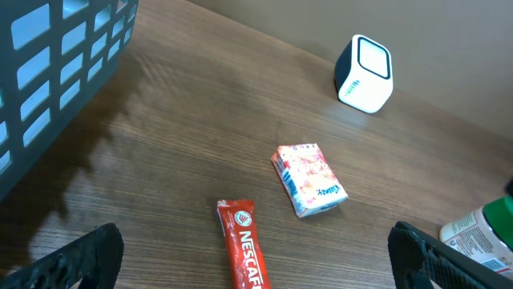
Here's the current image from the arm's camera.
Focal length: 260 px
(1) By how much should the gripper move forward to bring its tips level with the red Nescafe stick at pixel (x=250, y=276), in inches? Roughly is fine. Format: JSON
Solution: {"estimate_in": 2}
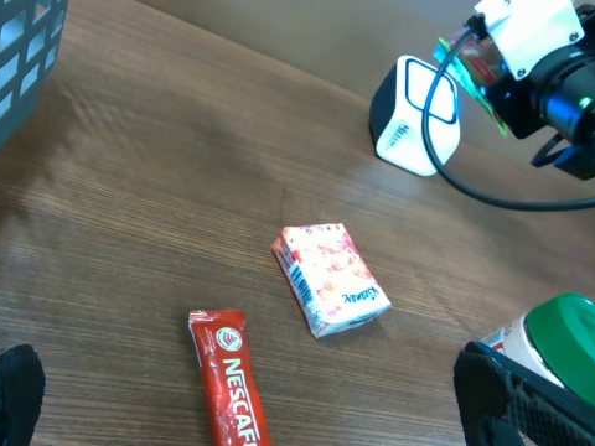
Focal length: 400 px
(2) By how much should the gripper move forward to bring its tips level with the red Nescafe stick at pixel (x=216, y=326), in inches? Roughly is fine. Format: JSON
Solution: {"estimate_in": 4}
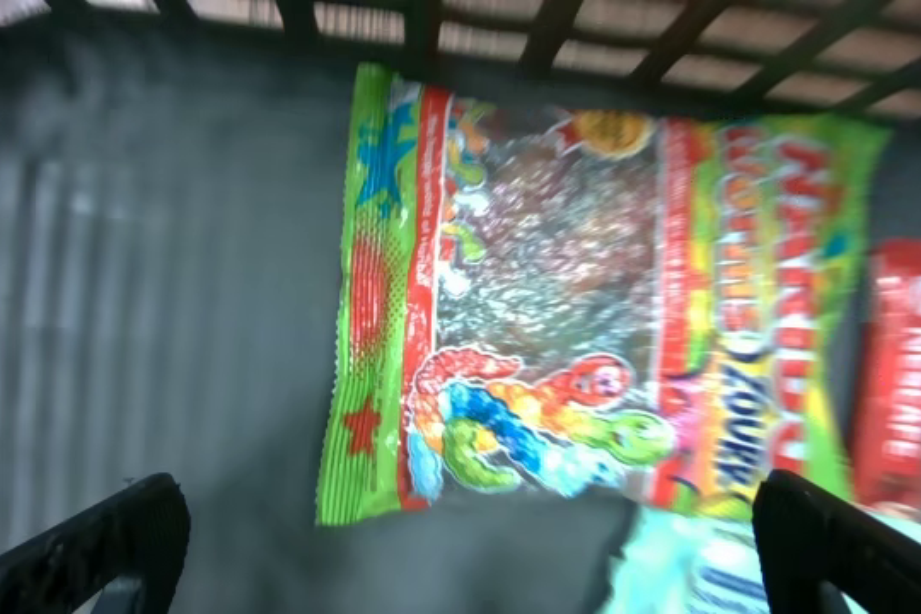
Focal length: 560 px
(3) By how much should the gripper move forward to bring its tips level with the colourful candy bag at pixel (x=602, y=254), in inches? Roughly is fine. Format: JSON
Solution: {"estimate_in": 3}
